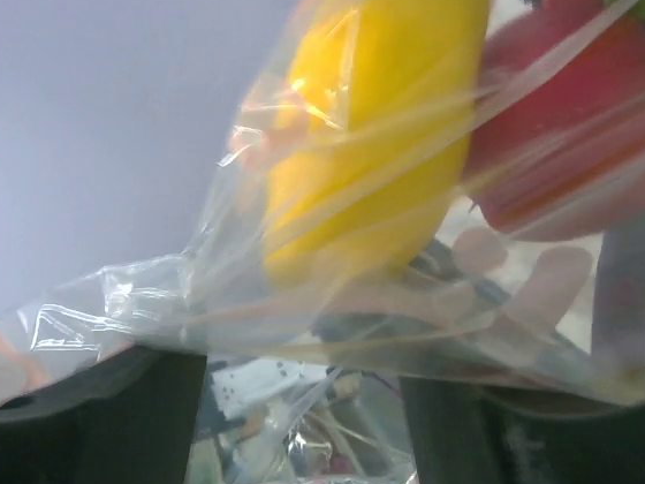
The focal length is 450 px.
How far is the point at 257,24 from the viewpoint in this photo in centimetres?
57.8

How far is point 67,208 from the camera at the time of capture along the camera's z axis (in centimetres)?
58.6

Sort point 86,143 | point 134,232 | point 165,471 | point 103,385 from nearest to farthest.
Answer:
point 103,385 < point 165,471 < point 86,143 < point 134,232

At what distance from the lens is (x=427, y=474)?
104mm

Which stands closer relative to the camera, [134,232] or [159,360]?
[159,360]

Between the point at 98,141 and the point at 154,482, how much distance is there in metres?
0.56

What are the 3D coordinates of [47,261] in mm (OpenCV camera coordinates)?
(-374, 26, 606)

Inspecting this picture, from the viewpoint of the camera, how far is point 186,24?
54.7cm

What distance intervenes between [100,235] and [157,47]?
0.851 ft

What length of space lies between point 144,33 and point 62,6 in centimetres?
8.6

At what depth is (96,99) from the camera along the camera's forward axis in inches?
21.51

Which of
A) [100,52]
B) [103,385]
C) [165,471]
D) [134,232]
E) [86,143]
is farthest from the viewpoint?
[134,232]

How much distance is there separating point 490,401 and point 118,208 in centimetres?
62.8

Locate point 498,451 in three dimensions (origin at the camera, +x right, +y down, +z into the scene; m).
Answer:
(0.025, 0.029, 0.062)

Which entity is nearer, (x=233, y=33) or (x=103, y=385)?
(x=103, y=385)

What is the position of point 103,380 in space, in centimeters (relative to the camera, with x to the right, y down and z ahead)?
(-4.1, 2.6, 8.4)

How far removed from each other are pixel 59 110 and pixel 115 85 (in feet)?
0.23

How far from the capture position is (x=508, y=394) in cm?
7.2

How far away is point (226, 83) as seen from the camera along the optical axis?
59.6cm

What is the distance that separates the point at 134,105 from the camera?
56.5 cm

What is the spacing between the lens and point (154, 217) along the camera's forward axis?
2.104 feet

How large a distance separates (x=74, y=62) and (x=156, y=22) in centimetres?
10.5

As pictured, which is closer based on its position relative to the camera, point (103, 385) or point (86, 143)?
point (103, 385)
